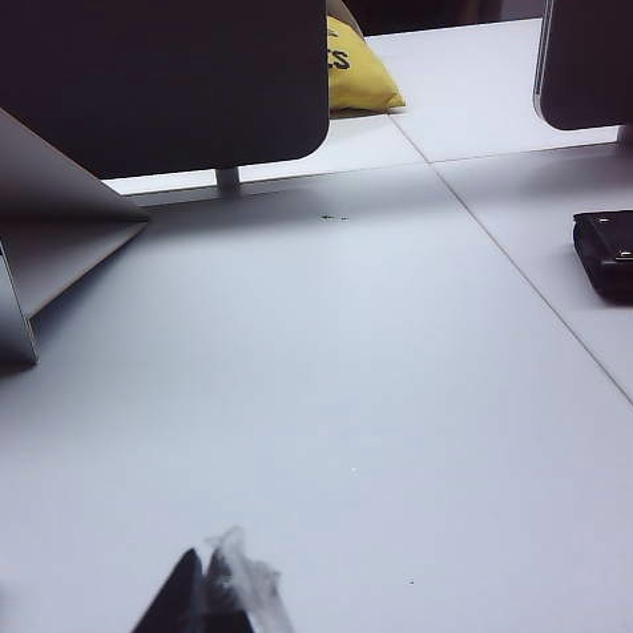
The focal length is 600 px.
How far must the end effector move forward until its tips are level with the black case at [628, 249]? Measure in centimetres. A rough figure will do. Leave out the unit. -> 29
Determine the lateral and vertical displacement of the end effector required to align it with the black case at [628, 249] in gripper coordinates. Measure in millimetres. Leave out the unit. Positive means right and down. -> (236, 83)
